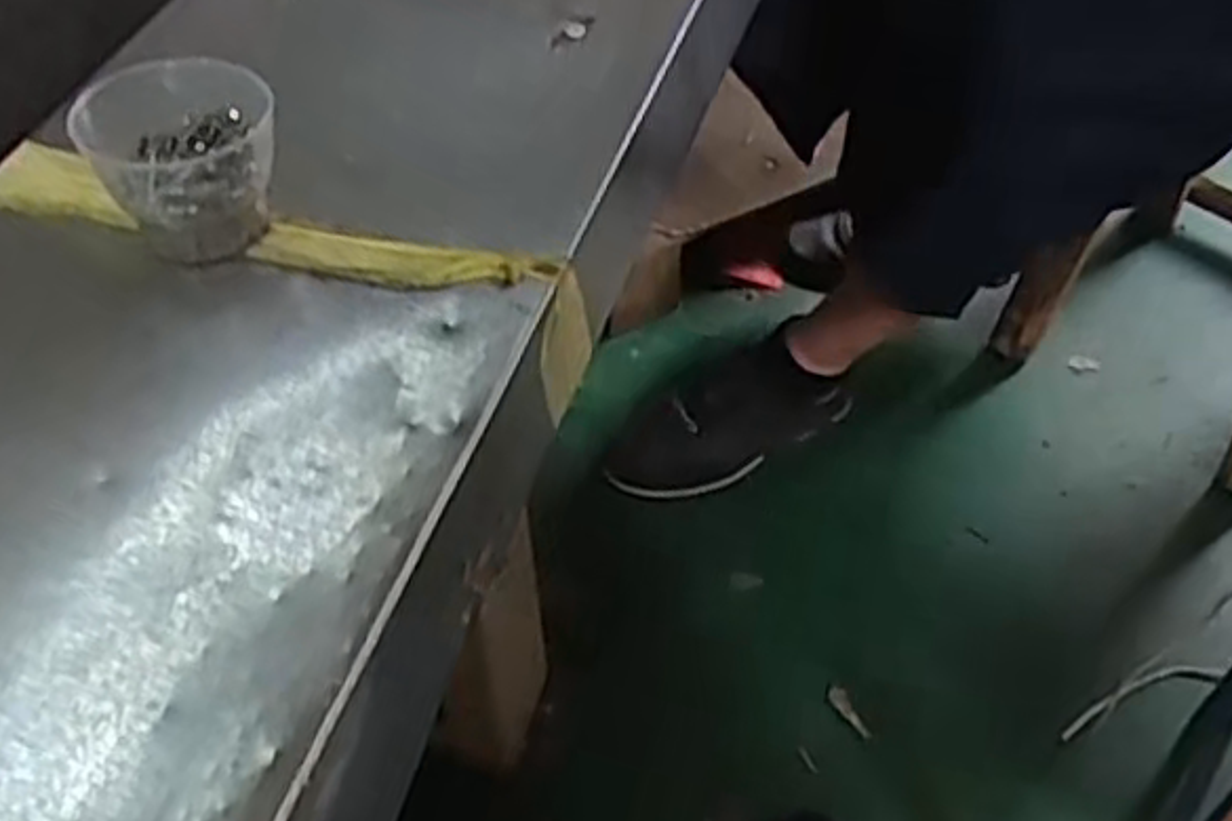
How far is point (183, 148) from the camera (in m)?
0.424
